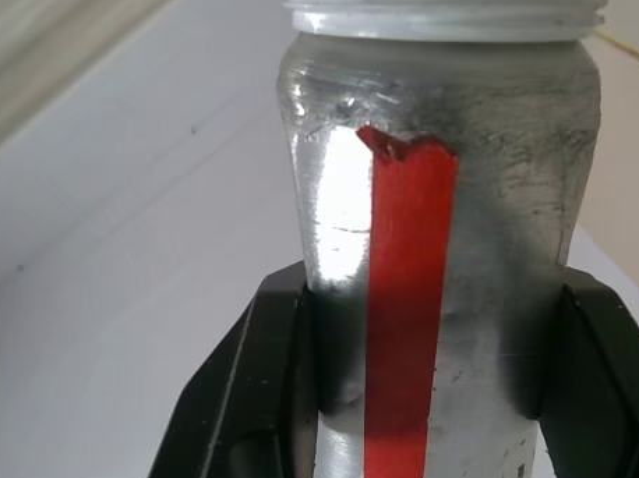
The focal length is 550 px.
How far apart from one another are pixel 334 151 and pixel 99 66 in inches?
40.25

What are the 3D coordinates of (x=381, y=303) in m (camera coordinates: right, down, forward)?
(0.008, 0.008, 0.071)

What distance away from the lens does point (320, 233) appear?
7.4cm

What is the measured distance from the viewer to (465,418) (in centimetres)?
7.8

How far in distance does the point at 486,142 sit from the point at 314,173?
0.02 m

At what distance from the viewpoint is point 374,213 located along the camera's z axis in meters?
0.07

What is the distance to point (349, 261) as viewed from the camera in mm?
71

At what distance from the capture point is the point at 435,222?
0.06 metres

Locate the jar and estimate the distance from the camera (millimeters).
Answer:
[441, 227], 64 millimeters

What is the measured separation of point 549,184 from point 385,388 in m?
0.04

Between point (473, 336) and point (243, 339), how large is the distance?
0.03 meters

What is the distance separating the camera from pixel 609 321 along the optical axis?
7.0cm

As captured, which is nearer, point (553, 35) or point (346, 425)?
point (553, 35)

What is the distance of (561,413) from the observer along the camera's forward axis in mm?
77

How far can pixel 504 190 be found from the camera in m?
0.06

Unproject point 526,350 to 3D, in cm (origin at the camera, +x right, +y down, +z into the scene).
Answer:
(2.9, 1.6, 7.5)

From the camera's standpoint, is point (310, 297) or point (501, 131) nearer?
point (501, 131)
